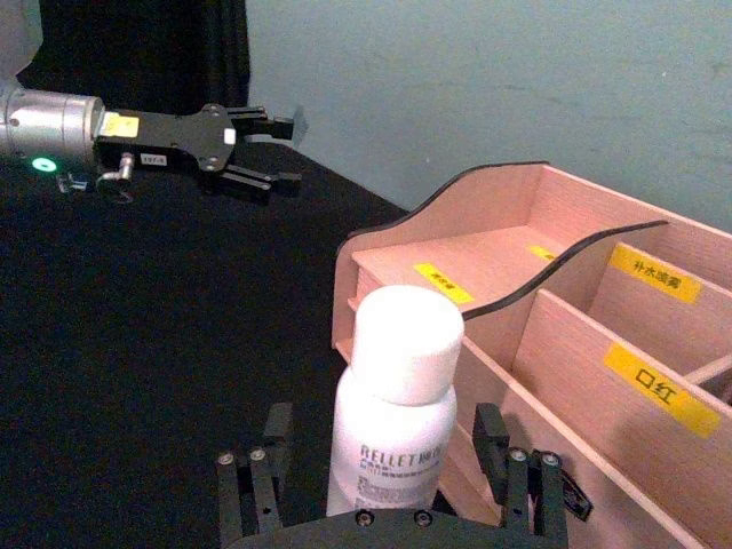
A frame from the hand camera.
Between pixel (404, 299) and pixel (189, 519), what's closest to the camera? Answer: Pixel (404, 299).
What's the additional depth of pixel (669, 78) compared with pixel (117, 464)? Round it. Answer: 9 cm.
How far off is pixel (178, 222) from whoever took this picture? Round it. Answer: 53 cm.
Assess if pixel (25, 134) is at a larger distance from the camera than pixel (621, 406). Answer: Yes.
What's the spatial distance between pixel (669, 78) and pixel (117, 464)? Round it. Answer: 46 cm.
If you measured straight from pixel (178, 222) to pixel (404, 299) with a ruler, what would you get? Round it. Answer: 45 cm.
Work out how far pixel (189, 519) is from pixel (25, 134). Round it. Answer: 28 cm.
